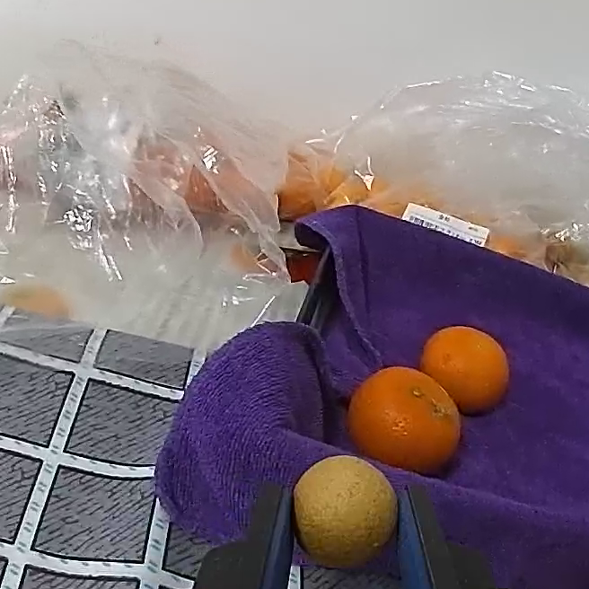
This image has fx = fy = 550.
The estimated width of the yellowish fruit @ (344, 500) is 2.1 cm.
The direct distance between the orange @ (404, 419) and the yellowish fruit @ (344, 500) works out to 7.9 cm.
